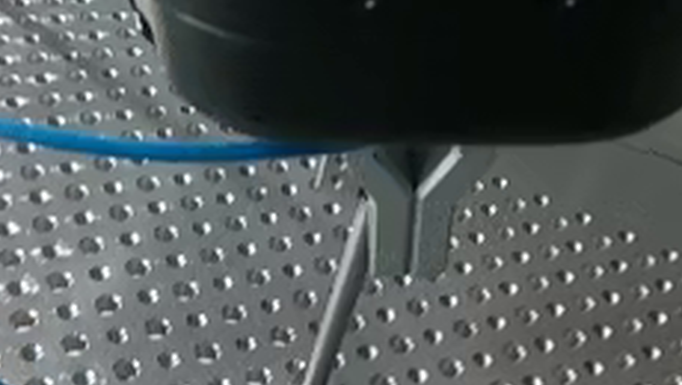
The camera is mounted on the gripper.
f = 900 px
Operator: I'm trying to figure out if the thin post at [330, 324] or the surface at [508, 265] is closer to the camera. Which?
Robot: The thin post at [330, 324]
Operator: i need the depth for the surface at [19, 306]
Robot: 12.1 in
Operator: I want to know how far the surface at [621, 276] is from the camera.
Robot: 15.1 in
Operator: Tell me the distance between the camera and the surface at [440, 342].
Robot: 13.3 in
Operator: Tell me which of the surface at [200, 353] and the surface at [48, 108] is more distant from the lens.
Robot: The surface at [48, 108]
